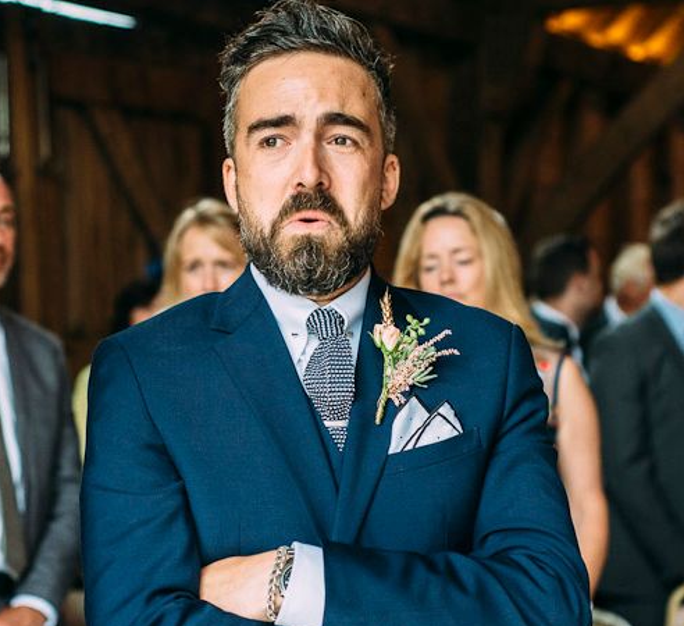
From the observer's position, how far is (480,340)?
203cm

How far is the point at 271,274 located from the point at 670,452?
3.00 metres

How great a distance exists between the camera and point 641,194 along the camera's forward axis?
13.1m

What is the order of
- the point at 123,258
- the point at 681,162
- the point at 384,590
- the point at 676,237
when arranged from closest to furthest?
1. the point at 384,590
2. the point at 676,237
3. the point at 123,258
4. the point at 681,162

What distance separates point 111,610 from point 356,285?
517mm

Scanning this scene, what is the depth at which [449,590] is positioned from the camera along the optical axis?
1771 mm

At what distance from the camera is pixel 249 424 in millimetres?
1869

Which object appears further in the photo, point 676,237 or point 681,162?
point 681,162

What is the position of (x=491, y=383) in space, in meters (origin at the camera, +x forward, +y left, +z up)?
(1.98, -0.19, -0.09)

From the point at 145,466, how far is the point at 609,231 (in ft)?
36.8

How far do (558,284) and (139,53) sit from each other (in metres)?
3.08

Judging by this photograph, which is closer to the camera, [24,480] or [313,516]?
[313,516]

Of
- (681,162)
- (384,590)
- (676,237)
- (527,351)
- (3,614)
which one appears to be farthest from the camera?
(681,162)

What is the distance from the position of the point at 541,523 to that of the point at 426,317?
1.06 ft

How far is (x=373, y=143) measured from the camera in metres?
1.94

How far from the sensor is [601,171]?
915cm

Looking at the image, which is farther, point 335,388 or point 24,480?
point 24,480

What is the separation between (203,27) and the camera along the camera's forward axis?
8.29 meters

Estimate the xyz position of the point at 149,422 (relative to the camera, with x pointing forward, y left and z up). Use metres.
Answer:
(1.87, 0.23, -0.13)

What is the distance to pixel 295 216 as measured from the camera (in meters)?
1.89

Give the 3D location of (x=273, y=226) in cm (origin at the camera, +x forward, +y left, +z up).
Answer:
(190, 8, 11)

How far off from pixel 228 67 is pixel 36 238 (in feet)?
17.8

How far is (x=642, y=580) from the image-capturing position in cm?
459
